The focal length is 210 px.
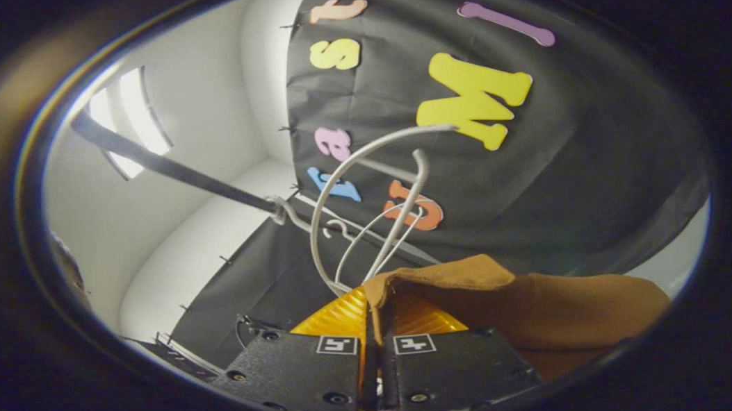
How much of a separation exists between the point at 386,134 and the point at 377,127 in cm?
4.7

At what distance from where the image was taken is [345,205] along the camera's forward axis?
4.087 ft

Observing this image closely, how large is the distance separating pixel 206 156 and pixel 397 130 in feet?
4.521

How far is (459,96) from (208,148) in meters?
1.567

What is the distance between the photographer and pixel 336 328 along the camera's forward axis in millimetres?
85

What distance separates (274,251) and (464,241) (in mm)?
1131

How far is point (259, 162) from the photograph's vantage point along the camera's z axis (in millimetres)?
1727

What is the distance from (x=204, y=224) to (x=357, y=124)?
1470 mm

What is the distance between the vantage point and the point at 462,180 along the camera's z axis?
71.6 centimetres

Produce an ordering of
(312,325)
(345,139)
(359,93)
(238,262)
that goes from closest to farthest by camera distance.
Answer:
1. (312,325)
2. (359,93)
3. (345,139)
4. (238,262)

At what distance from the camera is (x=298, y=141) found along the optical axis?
990mm

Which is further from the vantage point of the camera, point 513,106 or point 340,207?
point 340,207

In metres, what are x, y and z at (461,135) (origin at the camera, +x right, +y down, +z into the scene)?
(0.300, -0.263, 0.586)

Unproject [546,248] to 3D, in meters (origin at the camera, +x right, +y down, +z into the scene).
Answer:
(0.833, 0.207, 0.664)

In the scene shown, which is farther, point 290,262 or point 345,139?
point 290,262

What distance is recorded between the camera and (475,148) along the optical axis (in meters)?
0.594

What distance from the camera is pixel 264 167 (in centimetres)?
170.0

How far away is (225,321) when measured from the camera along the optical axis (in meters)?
0.940

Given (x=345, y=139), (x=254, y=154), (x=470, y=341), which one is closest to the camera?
(x=470, y=341)

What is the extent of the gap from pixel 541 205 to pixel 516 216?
13.5 cm

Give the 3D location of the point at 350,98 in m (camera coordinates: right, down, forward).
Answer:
(-0.063, -0.447, 0.667)

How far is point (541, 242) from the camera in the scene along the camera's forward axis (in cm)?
66.2

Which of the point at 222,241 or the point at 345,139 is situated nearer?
the point at 345,139
